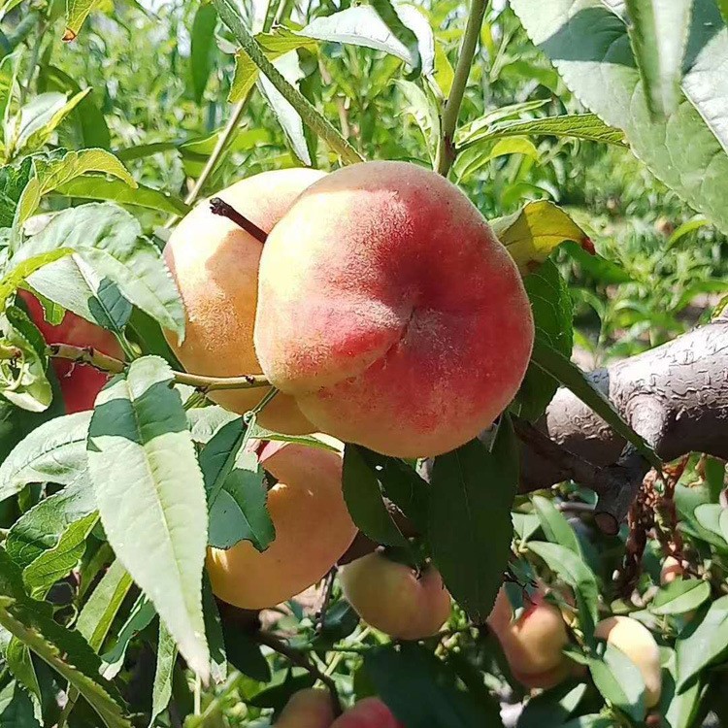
> Please report the distance between the lens and the brown branch at (301,663). (in centimeters) Digits only.
63.9
> Please report the distance between the lens and the green leaf at (154,496). (in centimeters) Digits only.
32.9
> Please report the distance between the lens and the ripe peach at (392,311). (in centimeters) Digits only.
38.5
> Please report the distance between the lens and the twig at (180,377). (in centimeters) Digits only.
40.1
> Please report the distance between the lens and the spot at (529,13). (in centimeters) Digits only.
35.8
